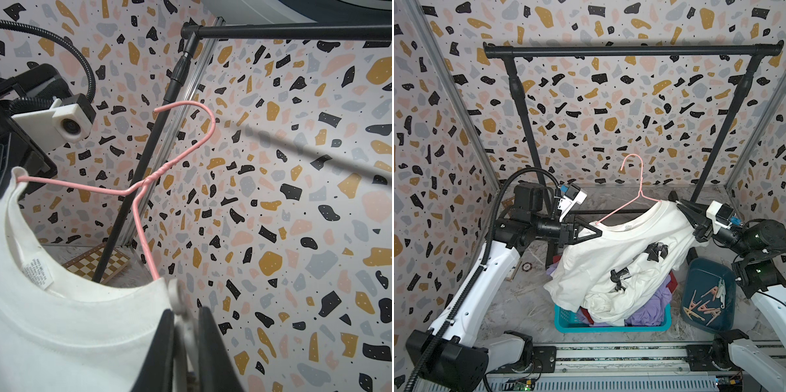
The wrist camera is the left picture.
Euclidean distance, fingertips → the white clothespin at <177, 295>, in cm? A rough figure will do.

1 cm

